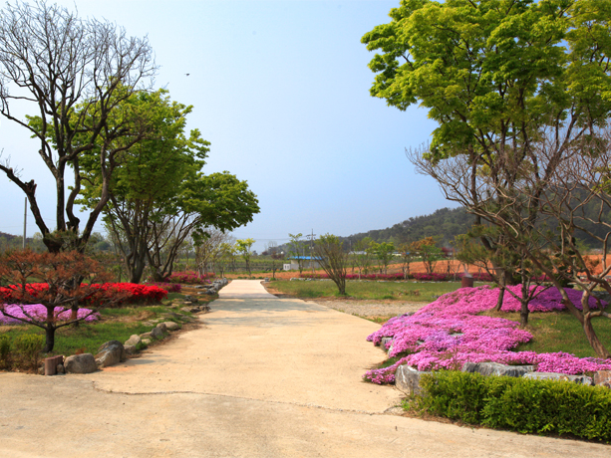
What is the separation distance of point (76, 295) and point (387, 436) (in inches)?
220

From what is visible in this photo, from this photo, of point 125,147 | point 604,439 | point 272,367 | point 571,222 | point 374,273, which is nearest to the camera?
point 604,439

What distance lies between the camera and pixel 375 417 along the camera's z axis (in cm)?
455

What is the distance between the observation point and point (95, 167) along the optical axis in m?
17.9

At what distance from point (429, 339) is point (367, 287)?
788 inches

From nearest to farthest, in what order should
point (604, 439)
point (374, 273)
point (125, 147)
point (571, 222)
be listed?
point (604, 439)
point (571, 222)
point (125, 147)
point (374, 273)

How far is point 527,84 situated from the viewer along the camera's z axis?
981 cm

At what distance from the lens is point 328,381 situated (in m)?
6.00

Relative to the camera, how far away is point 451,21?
10.1 m

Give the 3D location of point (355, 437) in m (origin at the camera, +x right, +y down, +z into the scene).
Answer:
(0.47, 1.96, 3.96)

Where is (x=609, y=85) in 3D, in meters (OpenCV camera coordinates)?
(6.71, -3.18, 9.17)

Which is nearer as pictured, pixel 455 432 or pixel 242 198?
pixel 455 432

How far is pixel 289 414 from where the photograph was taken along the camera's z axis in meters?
4.56

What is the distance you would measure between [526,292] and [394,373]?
13.0 ft

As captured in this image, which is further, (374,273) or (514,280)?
(374,273)

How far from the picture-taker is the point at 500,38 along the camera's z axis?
9.41 metres

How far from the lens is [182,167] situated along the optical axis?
17.7 m

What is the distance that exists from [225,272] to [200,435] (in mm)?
54794

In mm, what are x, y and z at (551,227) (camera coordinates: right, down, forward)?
(6604, -38, 11181)

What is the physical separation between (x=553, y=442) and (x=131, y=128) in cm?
1523

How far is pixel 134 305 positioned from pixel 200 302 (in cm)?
382

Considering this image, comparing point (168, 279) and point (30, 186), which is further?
point (168, 279)

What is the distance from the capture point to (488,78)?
32.6 feet
